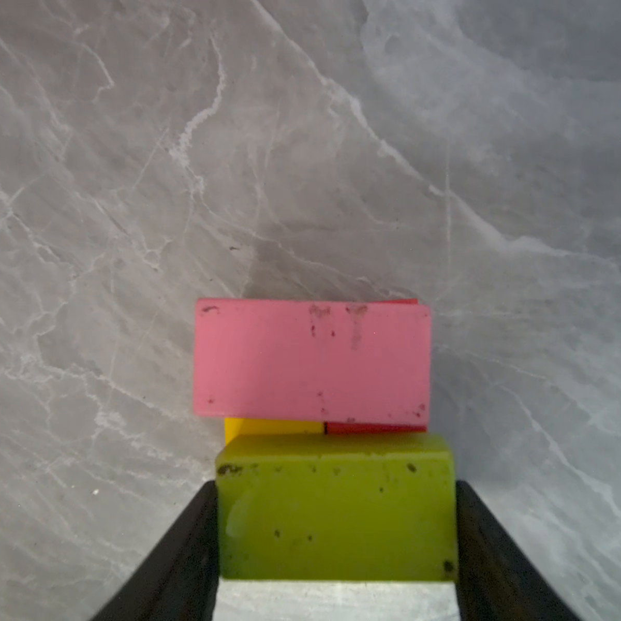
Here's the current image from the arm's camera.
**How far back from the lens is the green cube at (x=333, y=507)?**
~0.085 m.

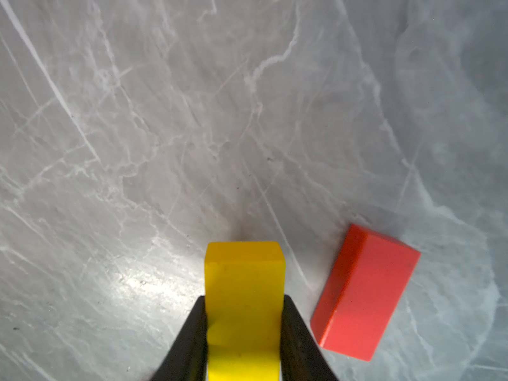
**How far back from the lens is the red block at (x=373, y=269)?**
~0.103 m.

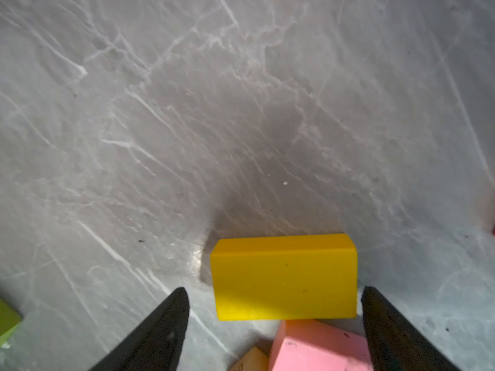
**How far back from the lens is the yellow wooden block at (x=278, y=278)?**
~0.090 m.

